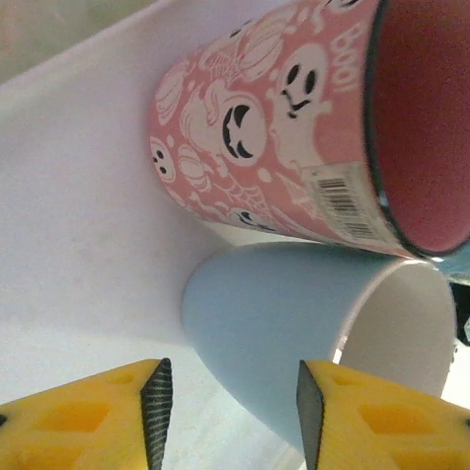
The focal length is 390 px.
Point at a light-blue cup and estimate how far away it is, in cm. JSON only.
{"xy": [278, 322], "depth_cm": 13.3}
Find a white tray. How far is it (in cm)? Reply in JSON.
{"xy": [32, 244], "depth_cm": 15.5}
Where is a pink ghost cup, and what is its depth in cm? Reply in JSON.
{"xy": [258, 123], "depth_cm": 11.1}
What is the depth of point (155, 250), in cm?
18.7
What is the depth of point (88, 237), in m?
0.168
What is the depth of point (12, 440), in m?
0.057
